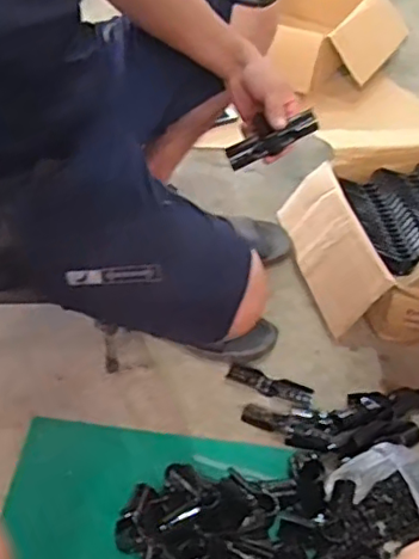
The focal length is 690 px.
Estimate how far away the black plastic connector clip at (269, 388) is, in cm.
102.6
